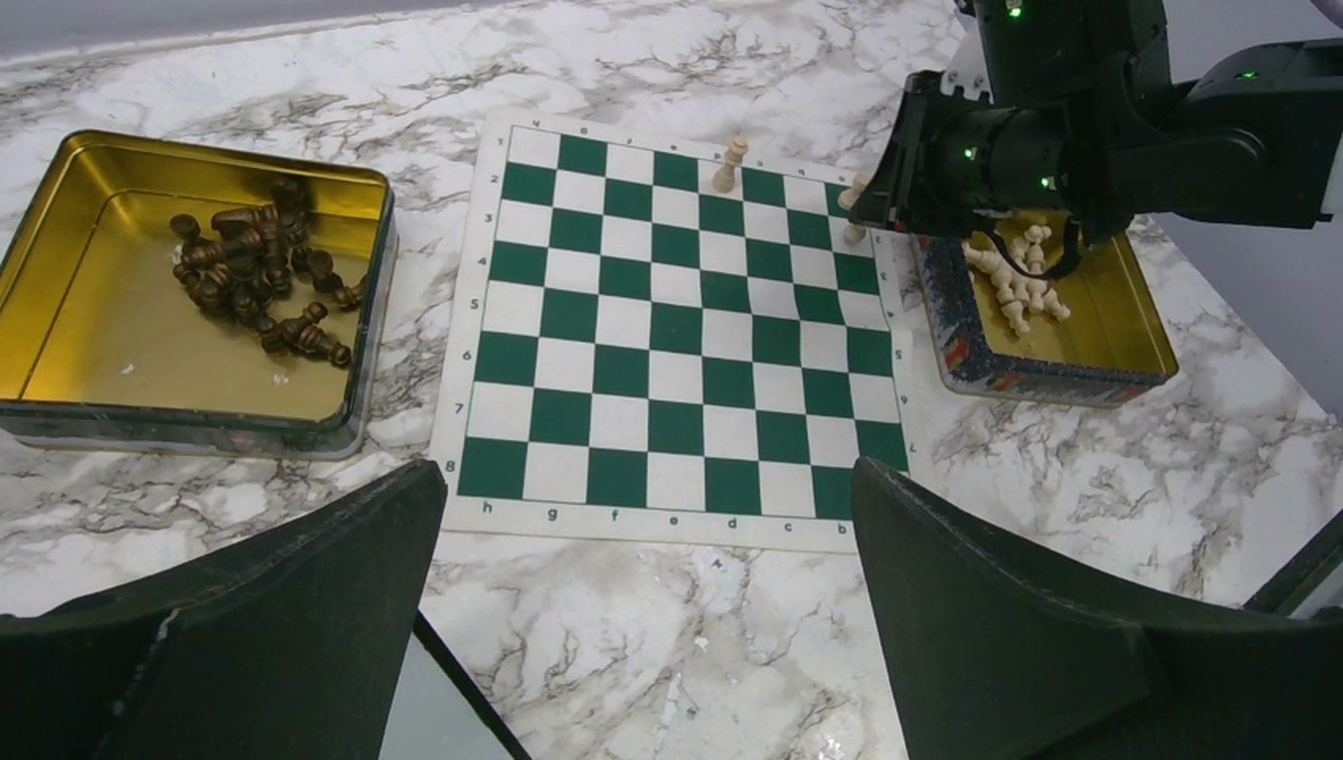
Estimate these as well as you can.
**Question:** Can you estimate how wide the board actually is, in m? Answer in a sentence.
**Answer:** Side to side, the width of the board is about 0.317 m.

